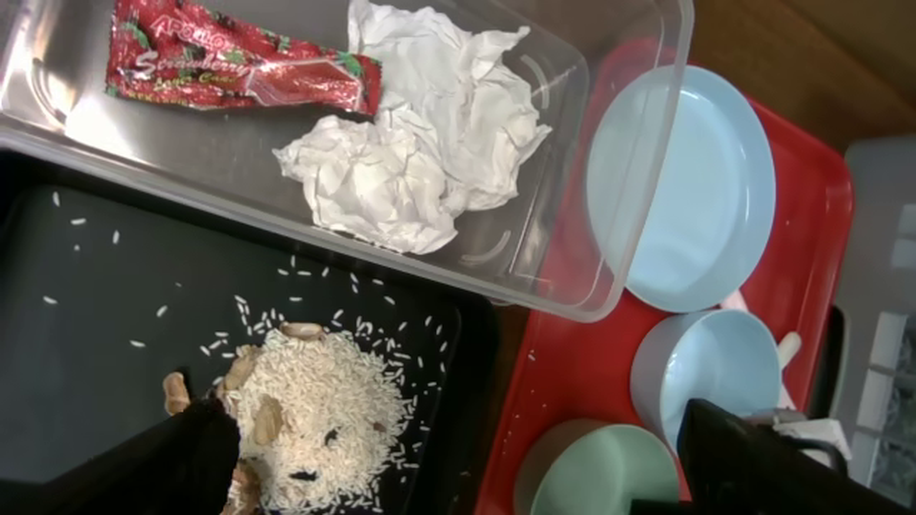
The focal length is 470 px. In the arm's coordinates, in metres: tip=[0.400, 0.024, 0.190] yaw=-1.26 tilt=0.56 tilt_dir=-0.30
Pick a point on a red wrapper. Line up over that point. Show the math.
Red wrapper: at (236, 65)
Where the gripper would land: (348, 310)
Gap right in the image ≈ -0.061 m
Gap up in the image ≈ 0.133 m
Image right, in the arm's axes = (cos(yaw), sin(yaw)) = (cos(-1.26), sin(-1.26)) = (0.306, -0.952)
Image up, in the arm's axes = (-sin(yaw), cos(yaw)) = (0.952, 0.306)
Move = gap right × image right + gap up × image up = -0.061 × (0.306, -0.952) + 0.133 × (0.952, 0.306) = (0.108, 0.099) m
New position = tip + move = (0.400, 0.024) + (0.108, 0.099) = (0.508, 0.123) m
Length of the move = √(0.108² + 0.099²) = 0.147 m
Lined up to begin with (within 0.02 m)? 0.147 ≥ 0.02, so no
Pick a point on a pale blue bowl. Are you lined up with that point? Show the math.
Pale blue bowl: at (716, 372)
Where the gripper would land: (348, 310)
Gap right in the image ≈ 0.299 m
Gap up in the image ≈ -0.061 m
Image right, in the arm's axes = (cos(yaw), sin(yaw)) = (cos(-1.26), sin(-1.26)) = (0.306, -0.952)
Image up, in the arm's axes = (-sin(yaw), cos(yaw)) = (0.952, 0.306)
Move = gap right × image right + gap up × image up = 0.299 × (0.306, -0.952) + (-0.061) × (0.952, 0.306) = (0.033, -0.303) m
New position = tip + move = (0.400, 0.024) + (0.033, -0.303) = (0.433, -0.279) m
Length of the move = √(0.033² + (-0.303)²) = 0.305 m
Lined up (within 0.02 m)? 0.305 ≥ 0.02, so no
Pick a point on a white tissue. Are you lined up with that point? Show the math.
White tissue: at (408, 136)
Where the gripper would land: (348, 310)
Gap right in the image ≈ 0.033 m
Gap up in the image ≈ 0.105 m
Image right, in the arm's axes = (cos(yaw), sin(yaw)) = (cos(-1.26), sin(-1.26)) = (0.306, -0.952)
Image up, in the arm's axes = (-sin(yaw), cos(yaw)) = (0.952, 0.306)
Move = gap right × image right + gap up × image up = 0.033 × (0.306, -0.952) + 0.105 × (0.952, 0.306) = (0.110, 0.001) m
New position = tip + move = (0.400, 0.024) + (0.110, 0.001) = (0.510, 0.025) m
Length of the move = √(0.110² + 0.001²) = 0.110 m
Lined up (within 0.02 m)? 0.110 ≥ 0.02, so no
